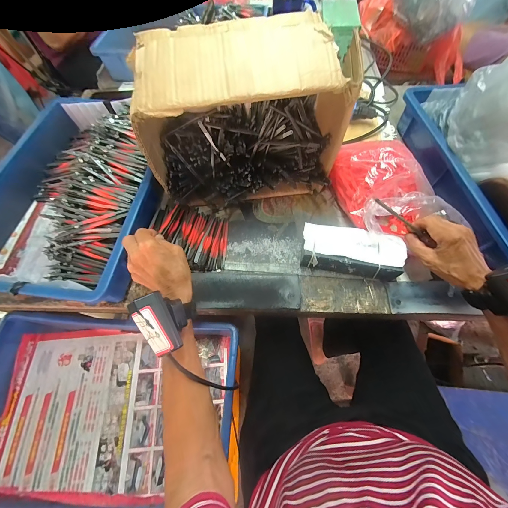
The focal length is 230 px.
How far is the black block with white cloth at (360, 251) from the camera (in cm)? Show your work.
Opposite edges: (303, 239), (407, 257)
Physical size ≈ 17.6 cm
Size in the image = √((407 - 303)² + (257 - 239)²) = 106 px
Distance = focal length × physical size / size in the image = 230 × 17.6 / 106 = 38.2 cm
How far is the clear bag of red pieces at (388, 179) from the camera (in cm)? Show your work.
Opposite edges: (337, 200), (416, 160)
Physical size ≈ 15.8 cm
Size in the image = √((416 - 337)² + (200 - 160)²) = 89 px
Distance = focal length × physical size / size in the image = 230 × 15.8 / 89 = 40.8 cm
